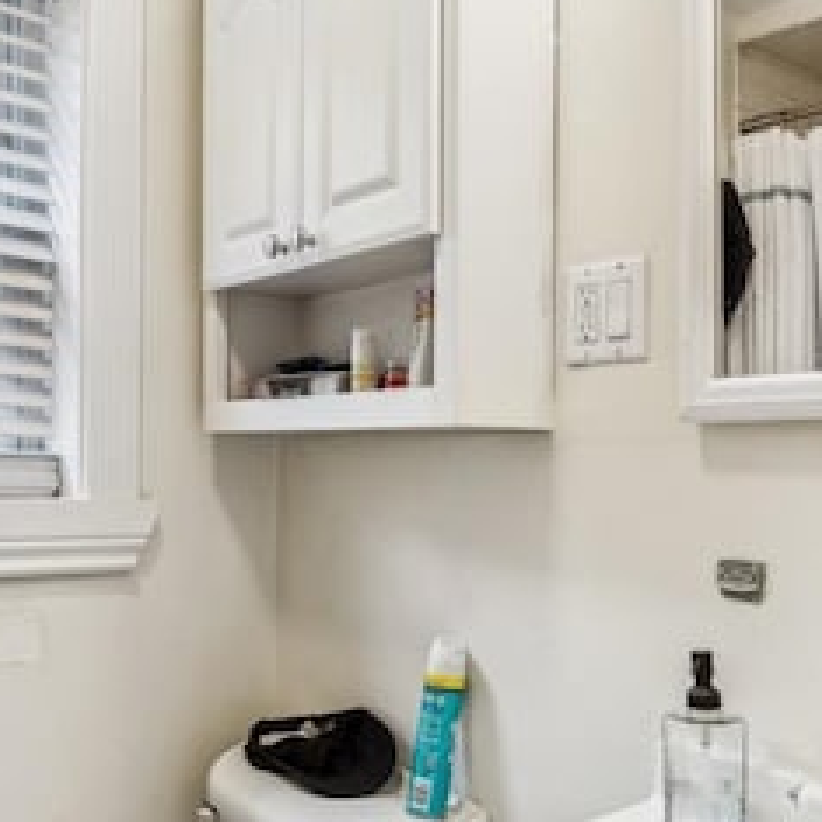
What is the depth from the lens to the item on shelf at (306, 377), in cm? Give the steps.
Opposite edges: (253, 383), (349, 375)
Real span parallel to the image plane ≈ 13.9 cm
Span in the image = √((349 − 253)² + (383 − 375)²) = 96 px
Focal length ≈ 1050 px
Depth = focal length × real span ÷ span in the image = 1050 × 13.9 ÷ 96 = 152.0 cm
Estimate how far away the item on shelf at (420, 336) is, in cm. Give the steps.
Opposite edges: (423, 286), (418, 388)
Real span parallel to the image plane ≈ 12.6 cm
Span in the image = √((423 − 418)² + (388 − 286)²) = 102 px
Depth = focal length × real span ÷ span in the image = 1050 × 12.6 ÷ 102 = 129.7 cm
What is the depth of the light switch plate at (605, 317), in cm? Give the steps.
Opposite edges: (606, 258), (606, 365)
Real span parallel to the image plane ≈ 12.1 cm
Span in the image = 365 − 258 = 107 px
Depth = focal length × real span ÷ span in the image = 1050 × 12.1 ÷ 107 = 118.7 cm
